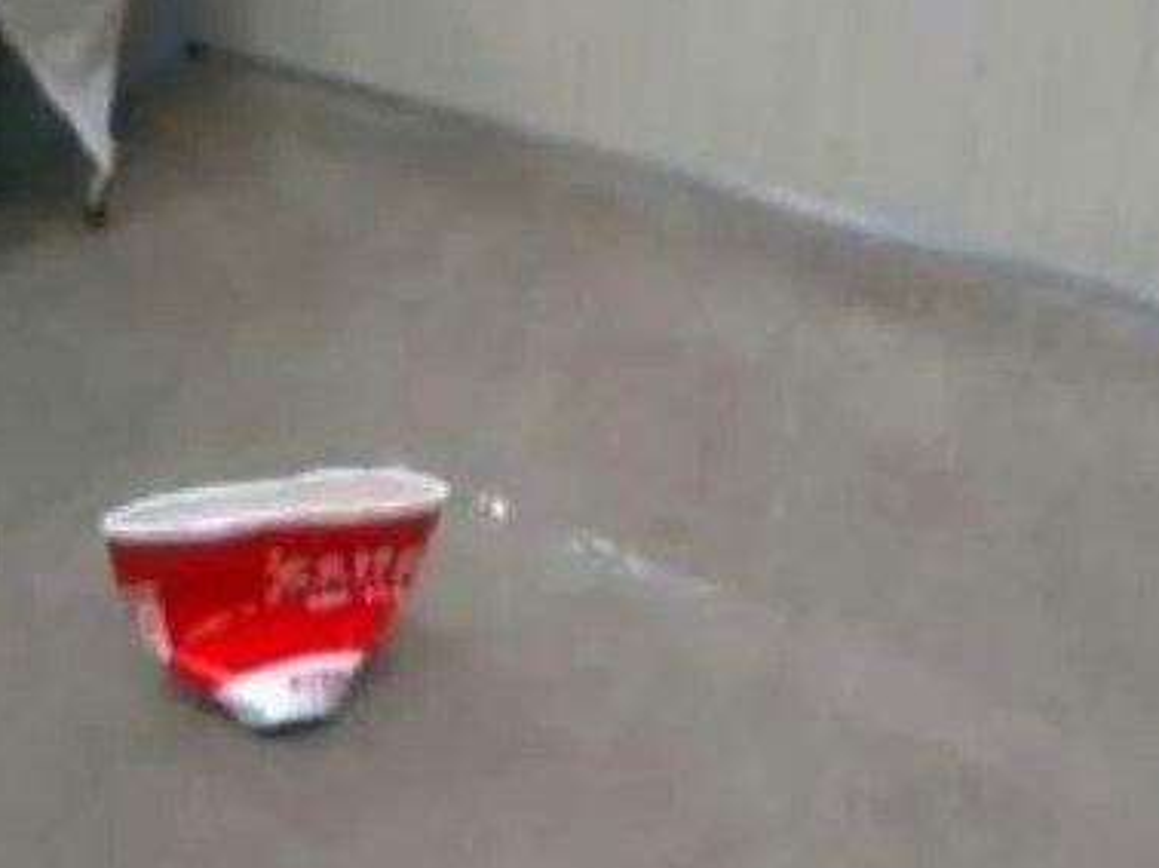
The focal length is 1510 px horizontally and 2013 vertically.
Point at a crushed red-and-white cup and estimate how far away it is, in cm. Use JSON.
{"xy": [262, 581], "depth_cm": 70.8}
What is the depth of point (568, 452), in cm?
91.0
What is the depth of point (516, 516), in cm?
85.9
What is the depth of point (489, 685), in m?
0.751
